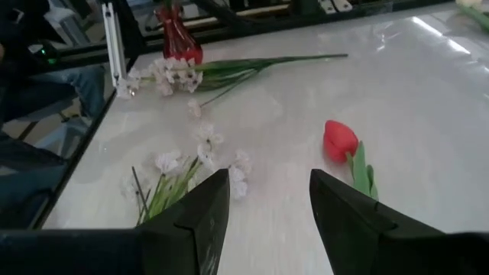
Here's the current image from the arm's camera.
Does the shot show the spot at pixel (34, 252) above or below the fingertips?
below
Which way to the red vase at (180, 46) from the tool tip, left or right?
left
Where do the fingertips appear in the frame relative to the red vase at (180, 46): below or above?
below
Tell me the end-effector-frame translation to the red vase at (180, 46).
left: 0.121 metres, up: 0.054 metres, forward: 0.332 metres
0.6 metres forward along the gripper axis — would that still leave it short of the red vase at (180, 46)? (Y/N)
N
